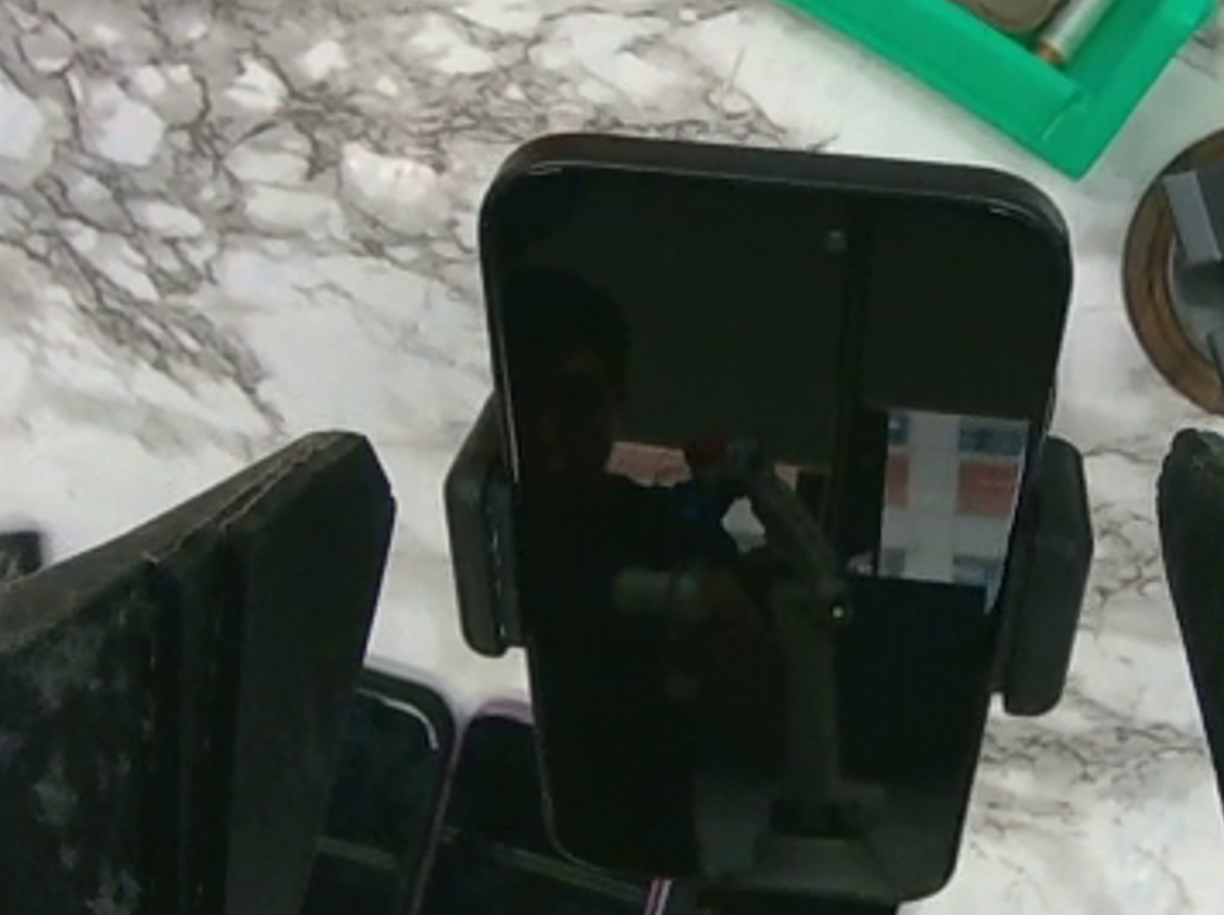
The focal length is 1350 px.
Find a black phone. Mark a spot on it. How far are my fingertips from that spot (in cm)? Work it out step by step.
Where the fingertips would meet: pixel (763, 464), depth: about 14.9 cm
Black phone: pixel (780, 361), depth: about 16.6 cm
Ahead = object depth - fingertip depth = 16.6 - 14.9 = 1.7 cm
Right of the fingertips: about 0.1 cm
Down from the fingertips: about -1.0 cm
Distance = sqrt(ahead^2 + right^2 + down^2) = sqrt(1.7^2 + 0.1^2 + (-1.0)^2) = 2.0 cm
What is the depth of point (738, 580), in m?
0.188
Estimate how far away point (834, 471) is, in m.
0.175
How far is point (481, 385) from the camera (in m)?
0.426
